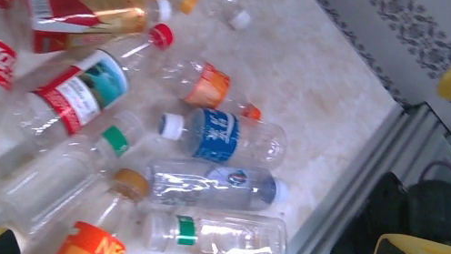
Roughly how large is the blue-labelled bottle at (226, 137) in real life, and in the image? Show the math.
Actual size ≈ 16.4 cm
Opposite edges: (160, 123), (285, 151)
Apparent size = √((285 - 160)² + (151 - 123)²) = 128 px
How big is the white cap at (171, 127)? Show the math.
Actual size ≈ 3.0 cm
Opposite edges: (168, 139), (175, 114)
Apparent size = √((175 - 168)² + (139 - 114)²) = 26 px
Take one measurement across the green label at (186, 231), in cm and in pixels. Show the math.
Actual size ≈ 2.9 cm
Opposite edges: (186, 217), (186, 245)
Apparent size = 245 - 217 = 28 px
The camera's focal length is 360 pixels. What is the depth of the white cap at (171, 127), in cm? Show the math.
Depth = focal length × actual size / apparent size = 360 × 3.0 / 26 = 41.5 cm
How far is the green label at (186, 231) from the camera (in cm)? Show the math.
Depth = focal length × actual size / apparent size = 360 × 2.9 / 28 = 37.3 cm
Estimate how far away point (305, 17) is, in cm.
65.2
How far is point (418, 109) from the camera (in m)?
0.702
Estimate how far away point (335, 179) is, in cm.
54.9
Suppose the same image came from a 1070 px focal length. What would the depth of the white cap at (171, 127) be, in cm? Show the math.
Depth = focal length × actual size / apparent size = 1070 × 3.0 / 26 = 123.5 cm
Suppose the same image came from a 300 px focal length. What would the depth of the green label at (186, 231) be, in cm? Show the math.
Depth = focal length × actual size / apparent size = 300 × 2.9 / 28 = 31.1 cm
